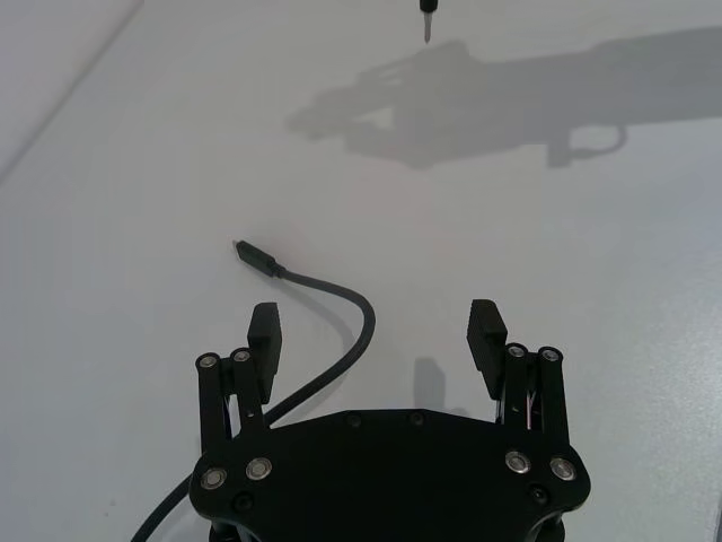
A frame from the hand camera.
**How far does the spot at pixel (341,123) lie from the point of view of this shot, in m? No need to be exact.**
0.32 m

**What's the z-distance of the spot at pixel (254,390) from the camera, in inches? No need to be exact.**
5 in

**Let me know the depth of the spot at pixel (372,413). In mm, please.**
114 mm

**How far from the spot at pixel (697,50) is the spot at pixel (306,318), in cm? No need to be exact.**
30 cm

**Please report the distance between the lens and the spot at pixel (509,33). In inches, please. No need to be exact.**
13 in

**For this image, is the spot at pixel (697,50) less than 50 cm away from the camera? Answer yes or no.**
Yes

